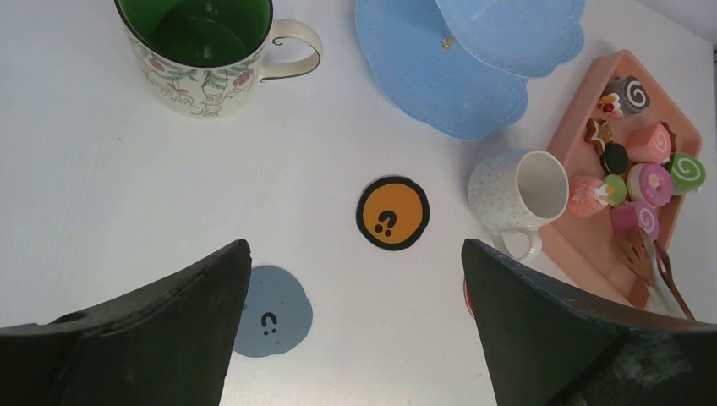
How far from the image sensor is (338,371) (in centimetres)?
36.4

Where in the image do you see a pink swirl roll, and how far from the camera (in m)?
(636, 218), 0.499 m

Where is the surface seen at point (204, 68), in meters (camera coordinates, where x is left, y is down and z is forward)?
(0.106, -0.093, 0.246)

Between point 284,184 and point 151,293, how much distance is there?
27.9 cm

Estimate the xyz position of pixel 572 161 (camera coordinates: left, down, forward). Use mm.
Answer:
(-298, -61, 506)

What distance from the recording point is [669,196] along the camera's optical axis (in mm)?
527

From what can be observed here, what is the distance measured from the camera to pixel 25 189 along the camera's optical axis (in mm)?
287

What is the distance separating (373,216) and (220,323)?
0.289m

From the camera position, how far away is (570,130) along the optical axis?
1.649 feet

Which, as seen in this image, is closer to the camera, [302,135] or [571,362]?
[571,362]

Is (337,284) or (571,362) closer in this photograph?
(571,362)

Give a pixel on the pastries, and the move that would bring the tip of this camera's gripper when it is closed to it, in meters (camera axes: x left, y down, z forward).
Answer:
(615,157), offset (-0.372, -0.086, 0.374)

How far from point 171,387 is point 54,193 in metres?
0.296

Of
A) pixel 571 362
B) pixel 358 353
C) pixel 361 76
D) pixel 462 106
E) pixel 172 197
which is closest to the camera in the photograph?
pixel 571 362

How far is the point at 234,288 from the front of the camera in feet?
0.422

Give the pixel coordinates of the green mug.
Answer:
(199, 51)

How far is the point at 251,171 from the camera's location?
13.96 inches

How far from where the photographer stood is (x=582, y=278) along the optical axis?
1.571ft

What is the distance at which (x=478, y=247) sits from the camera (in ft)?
0.428

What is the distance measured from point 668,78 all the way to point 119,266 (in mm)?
878
